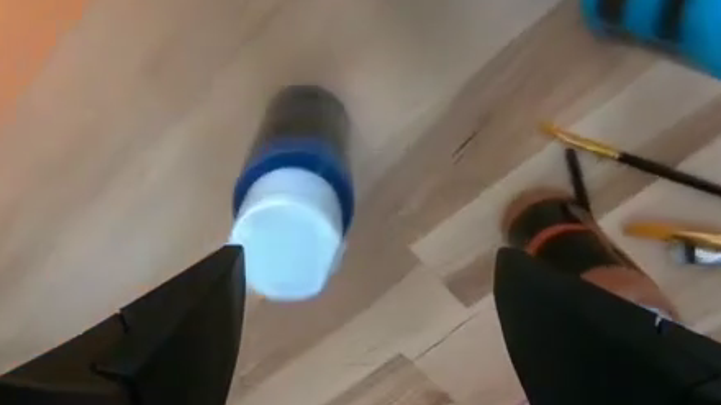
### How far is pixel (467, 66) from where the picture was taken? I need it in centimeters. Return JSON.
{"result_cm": 20.2}

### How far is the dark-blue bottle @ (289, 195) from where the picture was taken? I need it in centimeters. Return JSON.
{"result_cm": 12.2}

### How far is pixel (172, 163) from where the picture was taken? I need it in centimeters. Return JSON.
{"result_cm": 21.4}

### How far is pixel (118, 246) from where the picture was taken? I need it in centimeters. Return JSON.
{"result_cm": 23.0}

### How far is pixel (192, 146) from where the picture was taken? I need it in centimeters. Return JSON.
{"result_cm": 21.1}

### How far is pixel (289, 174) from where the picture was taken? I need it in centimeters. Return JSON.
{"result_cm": 13.1}

